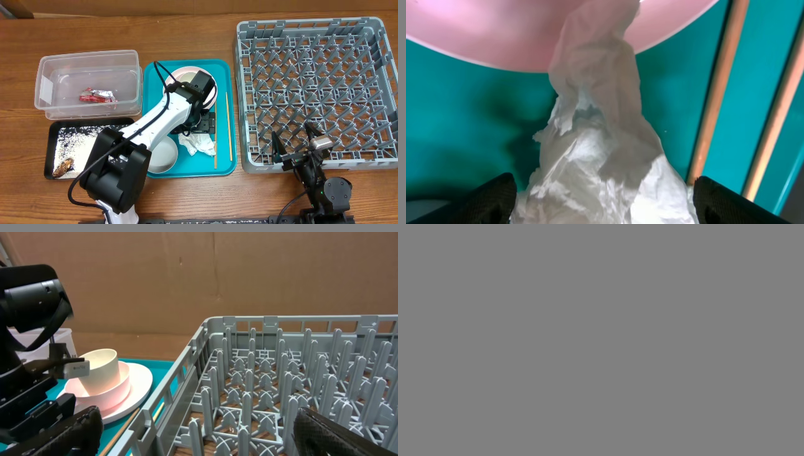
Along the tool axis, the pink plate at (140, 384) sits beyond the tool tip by 25.6 centimeters.
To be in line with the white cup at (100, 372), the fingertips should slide 16.5 centimeters left.
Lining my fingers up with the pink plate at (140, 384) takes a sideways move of 11.4 centimeters left.
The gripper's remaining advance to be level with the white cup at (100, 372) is 21.5 centimeters.
